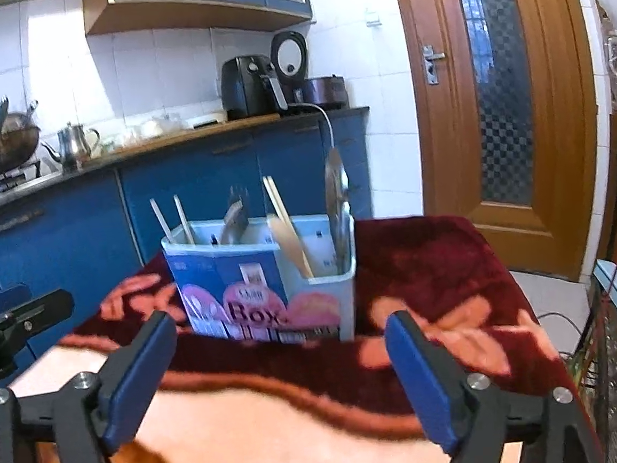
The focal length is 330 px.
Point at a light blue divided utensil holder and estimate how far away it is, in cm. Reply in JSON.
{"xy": [238, 292], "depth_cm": 30.1}
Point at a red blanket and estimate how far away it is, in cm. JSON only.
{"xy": [436, 268], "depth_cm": 39.1}
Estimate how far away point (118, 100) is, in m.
1.14
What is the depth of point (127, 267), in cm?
77.7
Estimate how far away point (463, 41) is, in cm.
106.7
